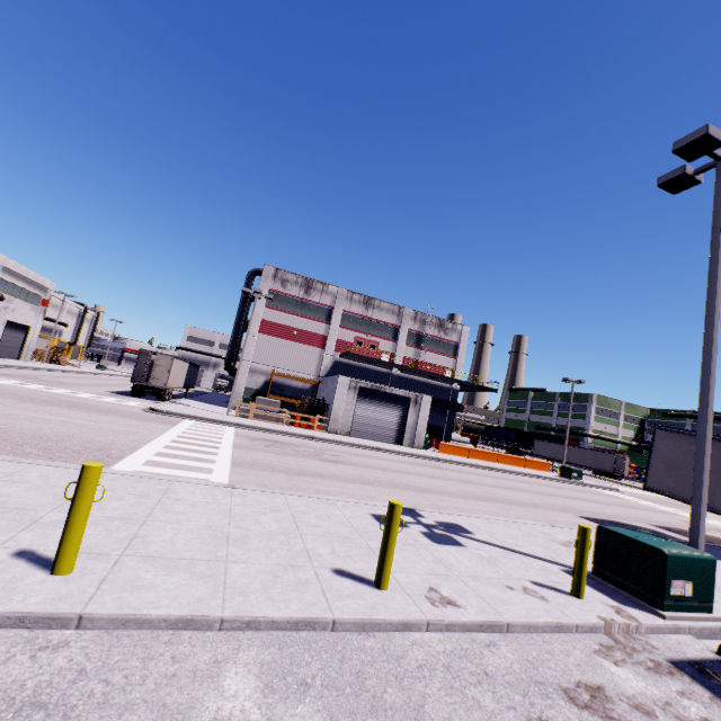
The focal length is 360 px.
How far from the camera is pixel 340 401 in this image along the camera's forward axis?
30.2 metres

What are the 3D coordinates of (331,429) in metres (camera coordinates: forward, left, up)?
(29.77, 2.37, -5.72)

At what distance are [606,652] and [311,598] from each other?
4.12 m

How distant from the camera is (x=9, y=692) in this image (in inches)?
106

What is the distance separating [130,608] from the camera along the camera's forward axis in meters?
3.64

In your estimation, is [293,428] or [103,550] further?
[293,428]

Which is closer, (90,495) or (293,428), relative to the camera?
(90,495)

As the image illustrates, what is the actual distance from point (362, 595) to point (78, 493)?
3.67 metres

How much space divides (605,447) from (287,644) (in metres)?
86.9

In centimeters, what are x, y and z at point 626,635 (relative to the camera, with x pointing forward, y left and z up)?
(552, -408, -422)

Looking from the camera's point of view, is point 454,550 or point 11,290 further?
point 11,290

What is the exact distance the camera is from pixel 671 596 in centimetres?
621

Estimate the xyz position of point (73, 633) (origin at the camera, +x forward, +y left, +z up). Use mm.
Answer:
(3365, 2676, -2550)

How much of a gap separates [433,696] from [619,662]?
3048 millimetres

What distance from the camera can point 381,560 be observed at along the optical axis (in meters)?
5.15

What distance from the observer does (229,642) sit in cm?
366

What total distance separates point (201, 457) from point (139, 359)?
70.4ft

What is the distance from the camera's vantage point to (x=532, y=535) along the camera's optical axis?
9836 millimetres

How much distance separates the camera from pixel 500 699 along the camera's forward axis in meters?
3.64

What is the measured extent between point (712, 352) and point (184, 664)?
1053cm

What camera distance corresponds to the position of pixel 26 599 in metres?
3.47

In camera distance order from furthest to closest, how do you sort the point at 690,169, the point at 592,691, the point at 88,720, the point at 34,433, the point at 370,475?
1. the point at 370,475
2. the point at 34,433
3. the point at 690,169
4. the point at 592,691
5. the point at 88,720

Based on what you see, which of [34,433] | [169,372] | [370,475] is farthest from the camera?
[169,372]
